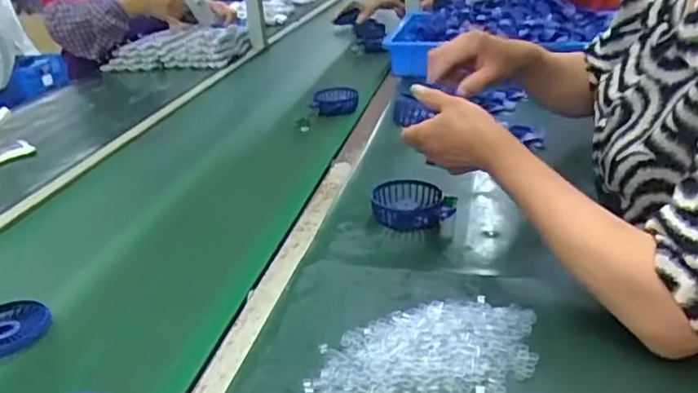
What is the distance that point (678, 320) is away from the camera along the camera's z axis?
1.536 ft

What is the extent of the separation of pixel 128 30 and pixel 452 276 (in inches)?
49.43

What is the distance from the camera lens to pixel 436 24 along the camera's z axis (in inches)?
53.09

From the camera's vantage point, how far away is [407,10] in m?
1.696

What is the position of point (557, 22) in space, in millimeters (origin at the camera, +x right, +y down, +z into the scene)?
(431, -360, 1243)

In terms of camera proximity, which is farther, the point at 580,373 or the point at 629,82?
the point at 629,82

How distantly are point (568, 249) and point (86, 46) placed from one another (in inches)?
55.04

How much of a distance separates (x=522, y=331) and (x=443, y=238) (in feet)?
0.610

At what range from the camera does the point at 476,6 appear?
1337 mm

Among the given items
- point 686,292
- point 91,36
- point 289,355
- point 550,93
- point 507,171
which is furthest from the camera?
point 91,36

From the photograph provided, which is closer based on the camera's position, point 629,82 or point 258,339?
point 258,339

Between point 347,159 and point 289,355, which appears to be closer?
point 289,355

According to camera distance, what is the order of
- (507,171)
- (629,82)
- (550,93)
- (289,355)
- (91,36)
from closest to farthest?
1. (289,355)
2. (507,171)
3. (629,82)
4. (550,93)
5. (91,36)

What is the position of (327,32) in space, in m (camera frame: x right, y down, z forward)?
(-0.062, -0.472, 1.724)

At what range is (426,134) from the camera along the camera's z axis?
65.8 centimetres

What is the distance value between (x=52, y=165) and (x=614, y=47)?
3.117ft

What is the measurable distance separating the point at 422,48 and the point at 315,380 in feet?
2.842

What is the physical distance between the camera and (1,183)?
1.040 meters

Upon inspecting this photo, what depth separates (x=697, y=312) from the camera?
461 millimetres

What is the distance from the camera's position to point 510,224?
0.698 meters

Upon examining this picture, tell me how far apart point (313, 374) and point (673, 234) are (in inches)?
12.20

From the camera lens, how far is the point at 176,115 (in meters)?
1.266

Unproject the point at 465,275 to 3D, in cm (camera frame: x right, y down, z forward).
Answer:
(12.0, 8.2, 62.1)
